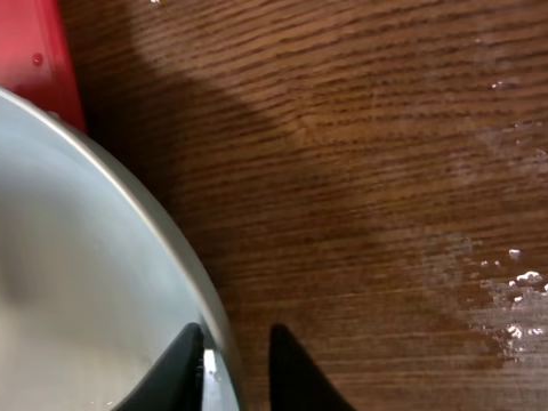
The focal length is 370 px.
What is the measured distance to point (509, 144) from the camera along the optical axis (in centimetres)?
10.1

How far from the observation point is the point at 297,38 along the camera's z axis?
0.331 feet

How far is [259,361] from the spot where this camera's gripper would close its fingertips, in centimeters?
3.5

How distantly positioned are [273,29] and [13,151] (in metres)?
0.08

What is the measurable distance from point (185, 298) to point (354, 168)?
59 millimetres

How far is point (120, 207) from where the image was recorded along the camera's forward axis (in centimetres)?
9.8

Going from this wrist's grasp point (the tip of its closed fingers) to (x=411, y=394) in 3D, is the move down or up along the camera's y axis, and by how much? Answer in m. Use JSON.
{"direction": "down", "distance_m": 0.025}

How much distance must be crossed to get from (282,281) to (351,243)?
0.02 meters

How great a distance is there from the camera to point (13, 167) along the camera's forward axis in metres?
0.10

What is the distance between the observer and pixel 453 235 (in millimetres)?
108

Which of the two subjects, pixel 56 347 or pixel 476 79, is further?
pixel 56 347

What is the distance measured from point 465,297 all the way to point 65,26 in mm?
143

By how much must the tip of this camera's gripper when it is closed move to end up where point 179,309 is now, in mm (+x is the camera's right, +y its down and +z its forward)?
(-16, -5, 7)

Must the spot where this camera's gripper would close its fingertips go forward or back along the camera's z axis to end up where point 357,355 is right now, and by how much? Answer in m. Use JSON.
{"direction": "forward", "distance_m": 0.025}

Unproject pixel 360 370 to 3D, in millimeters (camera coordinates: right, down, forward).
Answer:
(27, 52, 120)

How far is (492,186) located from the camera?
0.10m

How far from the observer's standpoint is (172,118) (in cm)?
10.9

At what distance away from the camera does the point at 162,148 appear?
4.39 inches

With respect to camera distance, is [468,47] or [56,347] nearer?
[468,47]

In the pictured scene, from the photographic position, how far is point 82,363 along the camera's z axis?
119 mm

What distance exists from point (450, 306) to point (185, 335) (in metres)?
0.08

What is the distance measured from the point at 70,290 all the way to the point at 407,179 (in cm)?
10.8

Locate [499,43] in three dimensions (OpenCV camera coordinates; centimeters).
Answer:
(5.5, -4.0, 9.6)

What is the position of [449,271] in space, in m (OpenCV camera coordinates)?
(0.049, 0.019, 0.110)
